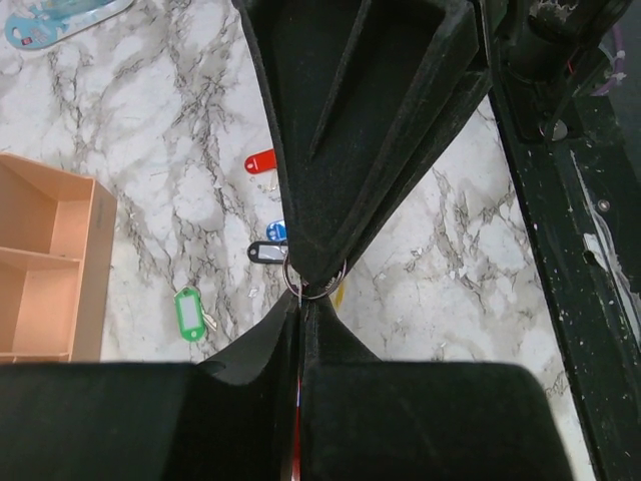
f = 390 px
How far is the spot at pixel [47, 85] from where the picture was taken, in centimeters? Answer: The spot at pixel [47, 85] sits about 45.9 cm away.
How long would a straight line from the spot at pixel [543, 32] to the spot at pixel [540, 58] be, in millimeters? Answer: Straight line: 27 mm.
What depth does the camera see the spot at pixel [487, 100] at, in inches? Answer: Depth: 17.6 in.
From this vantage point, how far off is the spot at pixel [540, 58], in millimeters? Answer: I'd say 414 mm.
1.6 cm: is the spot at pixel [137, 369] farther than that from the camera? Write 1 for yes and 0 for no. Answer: 1
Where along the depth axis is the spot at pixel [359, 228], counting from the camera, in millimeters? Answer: The camera is 111 mm from the spot at pixel [359, 228].
